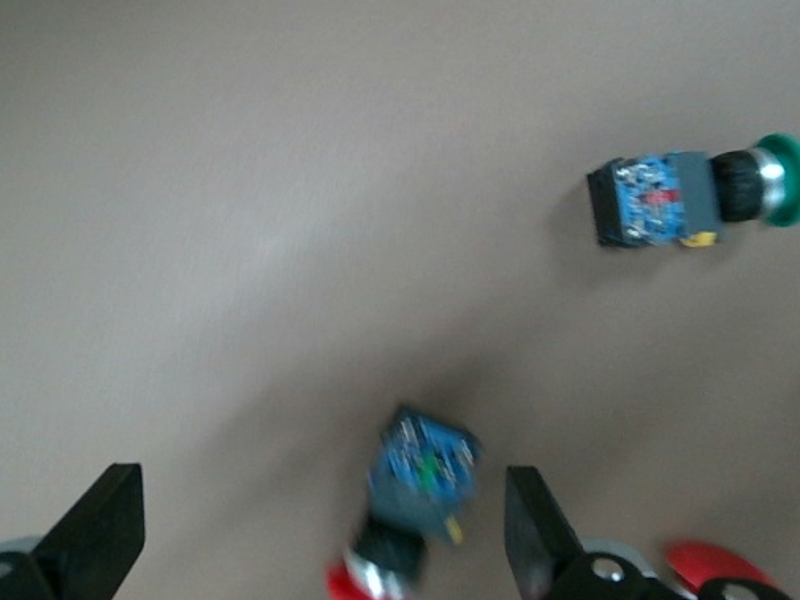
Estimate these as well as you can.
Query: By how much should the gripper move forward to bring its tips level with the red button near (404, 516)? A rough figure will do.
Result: 7cm
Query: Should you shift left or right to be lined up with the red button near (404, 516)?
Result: Right
